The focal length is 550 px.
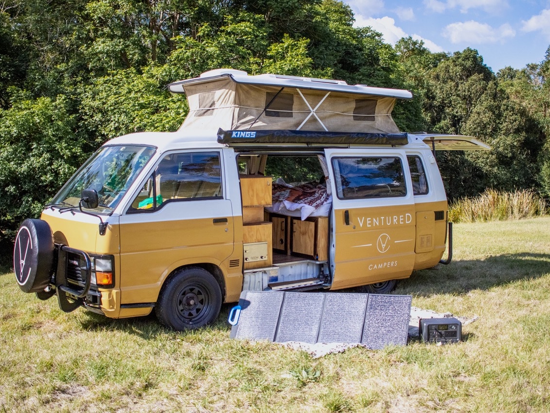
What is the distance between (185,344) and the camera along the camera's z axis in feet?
19.1

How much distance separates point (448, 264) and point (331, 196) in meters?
3.04

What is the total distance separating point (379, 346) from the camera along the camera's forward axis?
5.80 m

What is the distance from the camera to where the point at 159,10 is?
17.1 metres

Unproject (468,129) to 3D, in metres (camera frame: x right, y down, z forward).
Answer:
(9.87, -3.94, 28.11)

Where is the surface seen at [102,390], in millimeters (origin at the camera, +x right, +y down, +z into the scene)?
(-1490, 1587, 4806)

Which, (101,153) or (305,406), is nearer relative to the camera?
(305,406)

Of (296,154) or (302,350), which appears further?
(296,154)

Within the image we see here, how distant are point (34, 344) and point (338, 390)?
3.35 metres

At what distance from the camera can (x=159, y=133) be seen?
6.77 m

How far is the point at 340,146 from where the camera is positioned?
7.69 metres

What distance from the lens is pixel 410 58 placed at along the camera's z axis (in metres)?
36.4

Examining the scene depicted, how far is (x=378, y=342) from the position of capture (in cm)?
583

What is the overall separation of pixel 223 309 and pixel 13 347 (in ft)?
8.38

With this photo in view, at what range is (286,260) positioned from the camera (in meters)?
7.55

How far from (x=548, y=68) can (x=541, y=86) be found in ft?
3.83

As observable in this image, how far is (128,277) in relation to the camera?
585 cm

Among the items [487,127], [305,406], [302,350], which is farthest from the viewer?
[487,127]

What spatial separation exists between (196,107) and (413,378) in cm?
463

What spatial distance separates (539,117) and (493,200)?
12050 mm

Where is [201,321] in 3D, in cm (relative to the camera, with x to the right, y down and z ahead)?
(-85, 134, 646)

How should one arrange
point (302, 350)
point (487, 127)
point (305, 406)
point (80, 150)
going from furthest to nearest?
point (487, 127) > point (80, 150) > point (302, 350) > point (305, 406)

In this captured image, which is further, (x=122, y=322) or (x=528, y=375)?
(x=122, y=322)
